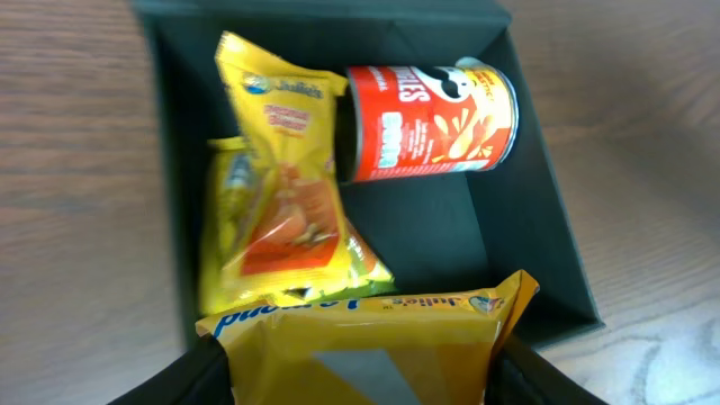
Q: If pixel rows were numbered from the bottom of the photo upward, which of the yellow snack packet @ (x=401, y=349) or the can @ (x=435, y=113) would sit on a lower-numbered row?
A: the yellow snack packet
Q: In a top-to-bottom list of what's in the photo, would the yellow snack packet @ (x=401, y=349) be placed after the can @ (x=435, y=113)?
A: yes
